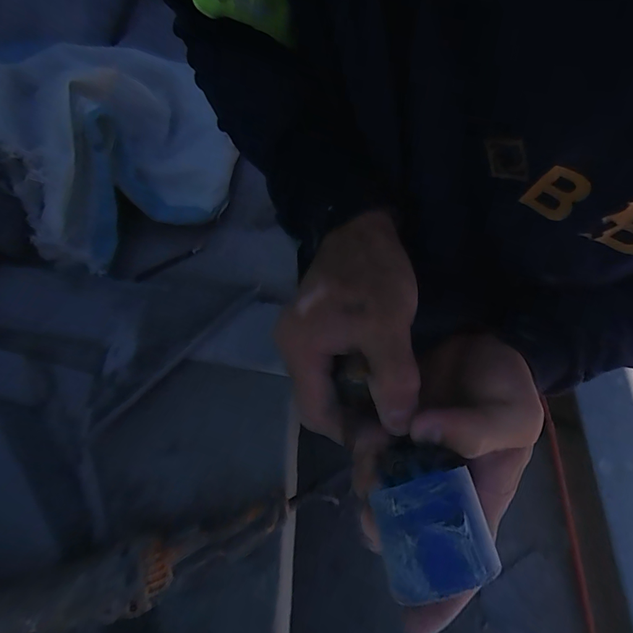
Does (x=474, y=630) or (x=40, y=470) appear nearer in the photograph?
(x=40, y=470)

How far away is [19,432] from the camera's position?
0.542 m

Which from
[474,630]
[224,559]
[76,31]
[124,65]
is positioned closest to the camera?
[224,559]

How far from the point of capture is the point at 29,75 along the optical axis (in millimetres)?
548

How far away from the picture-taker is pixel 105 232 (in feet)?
1.880

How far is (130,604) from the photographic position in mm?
422

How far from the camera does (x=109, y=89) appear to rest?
0.553m

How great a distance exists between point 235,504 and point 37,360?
1.064 feet

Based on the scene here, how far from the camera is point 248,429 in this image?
1.704 ft

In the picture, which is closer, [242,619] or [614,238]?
[614,238]

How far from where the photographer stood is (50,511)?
1.677ft

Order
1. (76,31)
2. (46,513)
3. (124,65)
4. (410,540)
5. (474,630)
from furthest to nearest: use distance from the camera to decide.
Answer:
(474,630)
(76,31)
(124,65)
(46,513)
(410,540)

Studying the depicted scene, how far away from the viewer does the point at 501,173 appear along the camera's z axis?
0.613 ft

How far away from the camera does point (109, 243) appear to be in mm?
579

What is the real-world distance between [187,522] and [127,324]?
0.834 feet

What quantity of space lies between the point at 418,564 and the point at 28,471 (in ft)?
1.766

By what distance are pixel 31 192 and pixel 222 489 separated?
442mm

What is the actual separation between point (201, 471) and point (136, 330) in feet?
0.648

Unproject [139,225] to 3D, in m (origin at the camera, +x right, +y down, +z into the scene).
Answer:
(-0.253, -0.138, 0.600)

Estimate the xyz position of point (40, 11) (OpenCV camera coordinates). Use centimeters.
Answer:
(-42.3, -47.9, 63.3)

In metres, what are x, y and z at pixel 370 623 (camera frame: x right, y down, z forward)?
(0.149, 0.773, 1.036)

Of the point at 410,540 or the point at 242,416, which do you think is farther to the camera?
the point at 242,416

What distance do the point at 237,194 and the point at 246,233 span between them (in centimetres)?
7.6
